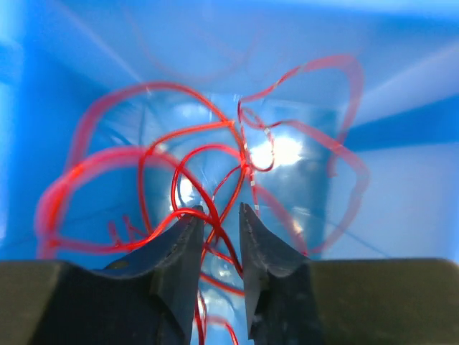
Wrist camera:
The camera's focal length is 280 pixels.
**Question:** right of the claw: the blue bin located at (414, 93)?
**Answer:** yes

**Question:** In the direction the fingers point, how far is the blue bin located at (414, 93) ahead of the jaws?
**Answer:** 16 millimetres

